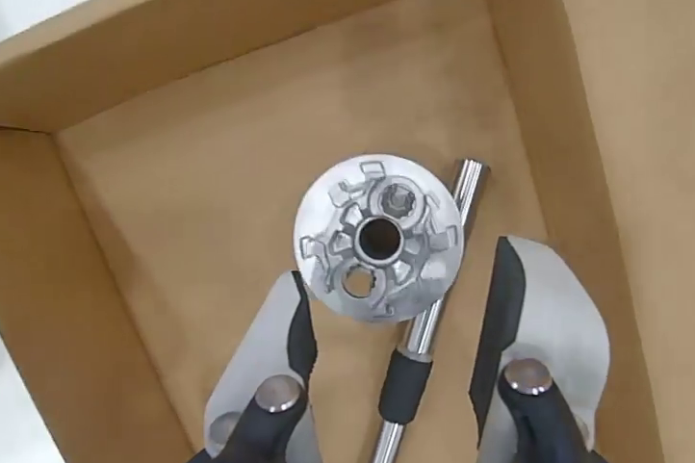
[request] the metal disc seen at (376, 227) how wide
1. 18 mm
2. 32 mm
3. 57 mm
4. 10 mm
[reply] 3
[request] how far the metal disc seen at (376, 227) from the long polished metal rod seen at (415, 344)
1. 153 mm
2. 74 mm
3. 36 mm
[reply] 2
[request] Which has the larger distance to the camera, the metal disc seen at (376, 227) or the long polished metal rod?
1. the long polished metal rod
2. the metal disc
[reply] 1
